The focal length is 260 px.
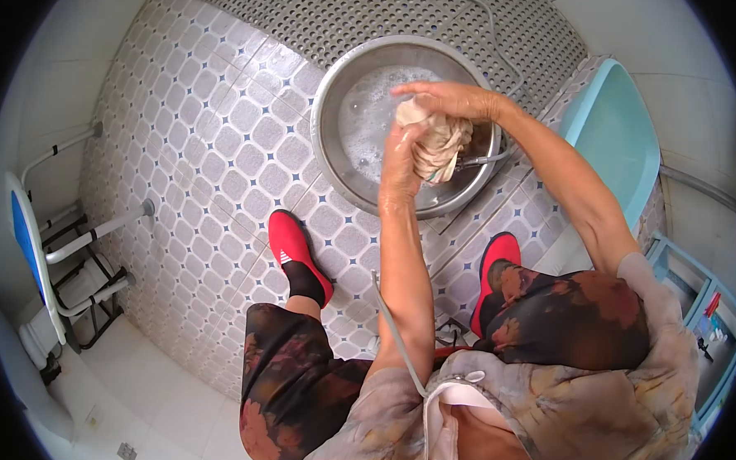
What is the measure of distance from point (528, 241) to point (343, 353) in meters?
0.602

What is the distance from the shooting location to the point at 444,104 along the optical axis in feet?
0.948

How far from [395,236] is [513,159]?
35.9 cm

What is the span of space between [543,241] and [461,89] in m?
0.381

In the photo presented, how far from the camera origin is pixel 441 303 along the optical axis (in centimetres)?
51.8

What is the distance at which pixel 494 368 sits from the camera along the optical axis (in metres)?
0.177

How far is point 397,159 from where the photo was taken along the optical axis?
1.011ft

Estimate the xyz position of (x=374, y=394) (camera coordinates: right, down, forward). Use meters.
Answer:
(0.006, 0.170, 0.225)

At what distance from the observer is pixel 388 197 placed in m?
0.335

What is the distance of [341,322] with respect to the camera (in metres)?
0.672

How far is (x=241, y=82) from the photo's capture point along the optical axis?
0.439 m

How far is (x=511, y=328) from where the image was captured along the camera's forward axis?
0.674ft

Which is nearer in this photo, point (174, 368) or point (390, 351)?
point (390, 351)

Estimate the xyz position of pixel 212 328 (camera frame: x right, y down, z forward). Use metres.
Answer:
(-0.525, 0.327, 0.693)

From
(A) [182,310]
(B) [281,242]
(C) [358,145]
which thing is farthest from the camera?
(A) [182,310]

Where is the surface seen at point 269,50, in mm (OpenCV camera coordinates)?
(-210, -382, 414)

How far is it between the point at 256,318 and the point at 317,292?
0.215 metres

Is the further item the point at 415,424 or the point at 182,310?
the point at 182,310

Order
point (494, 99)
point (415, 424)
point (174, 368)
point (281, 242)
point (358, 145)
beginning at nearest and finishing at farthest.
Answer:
point (415, 424)
point (494, 99)
point (358, 145)
point (281, 242)
point (174, 368)

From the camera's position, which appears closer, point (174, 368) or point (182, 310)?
point (182, 310)

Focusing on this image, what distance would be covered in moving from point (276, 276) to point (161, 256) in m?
0.403

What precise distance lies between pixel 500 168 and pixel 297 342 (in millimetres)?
528

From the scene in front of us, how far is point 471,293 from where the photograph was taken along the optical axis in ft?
1.656
